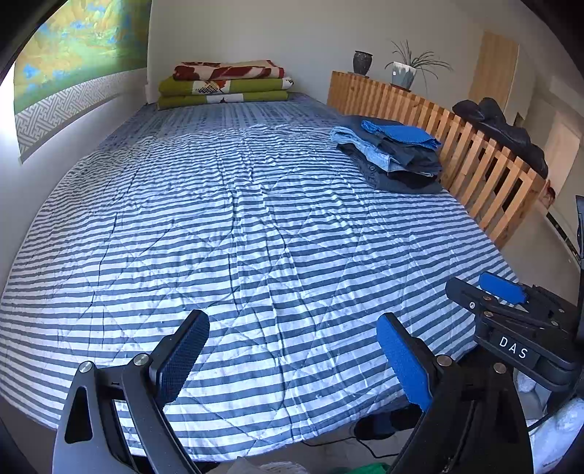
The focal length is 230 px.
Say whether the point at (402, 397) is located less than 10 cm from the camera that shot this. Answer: no
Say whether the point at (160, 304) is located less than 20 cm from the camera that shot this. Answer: no
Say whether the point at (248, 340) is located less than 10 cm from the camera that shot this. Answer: no
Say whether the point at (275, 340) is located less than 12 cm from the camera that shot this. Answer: no
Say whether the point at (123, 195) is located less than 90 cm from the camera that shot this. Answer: yes
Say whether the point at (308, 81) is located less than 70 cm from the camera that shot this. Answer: no
